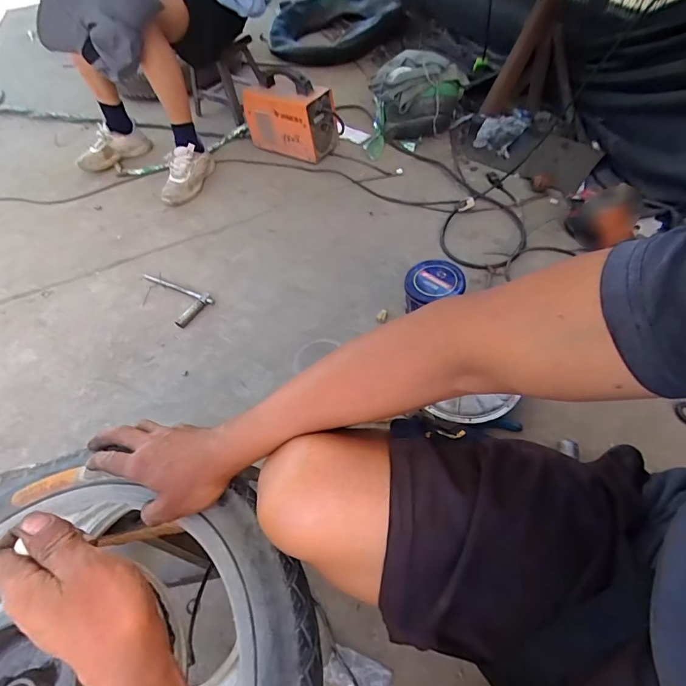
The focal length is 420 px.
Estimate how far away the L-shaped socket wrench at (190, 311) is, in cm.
102.8
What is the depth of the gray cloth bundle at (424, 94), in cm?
99.8
